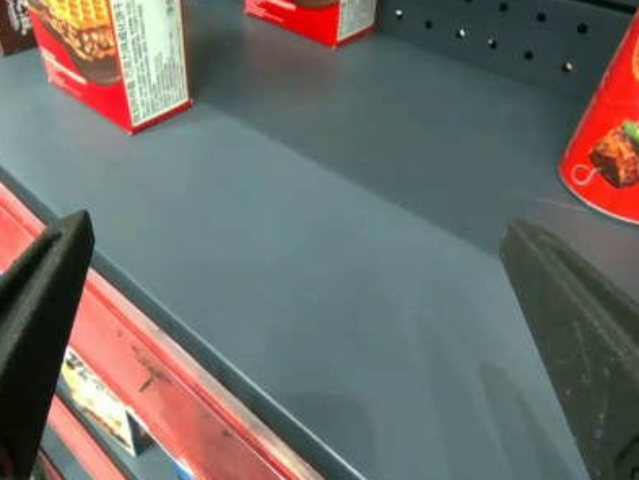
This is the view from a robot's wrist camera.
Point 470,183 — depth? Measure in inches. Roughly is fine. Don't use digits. Twelve inches.
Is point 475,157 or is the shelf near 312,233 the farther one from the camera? Point 475,157.
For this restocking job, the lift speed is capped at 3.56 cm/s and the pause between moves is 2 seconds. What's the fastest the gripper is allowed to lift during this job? The lift speed is capped at 3.56 cm/s.
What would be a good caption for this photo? A gripper reaches over a nearly bare shelf with a few food packages around its edges.
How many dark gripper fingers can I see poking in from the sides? There are two dark gripper fingers, one on each side.
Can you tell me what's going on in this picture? A gripper is held over a mostly empty grey shelf with a red front edge. A few packages, mostly red, stand near the top and right of the view, and part of a lower level shows at the bottom left. A panel with small holes runs along the back.
